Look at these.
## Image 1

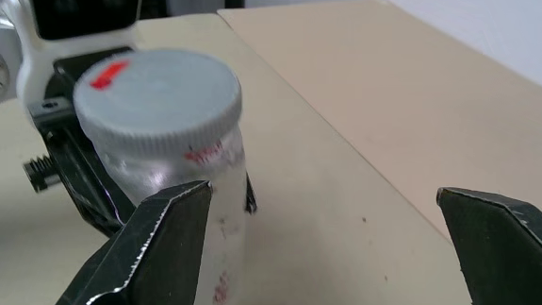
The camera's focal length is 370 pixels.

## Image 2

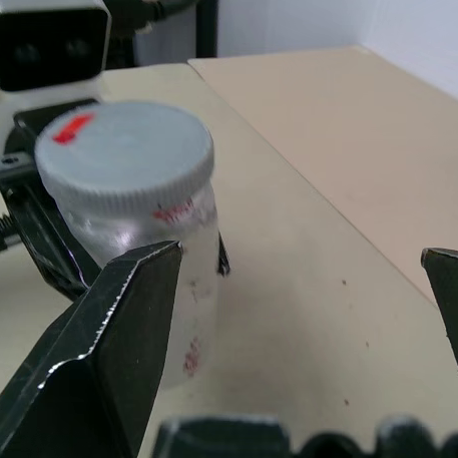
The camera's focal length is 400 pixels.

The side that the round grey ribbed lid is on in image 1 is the left.
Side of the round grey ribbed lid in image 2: left.
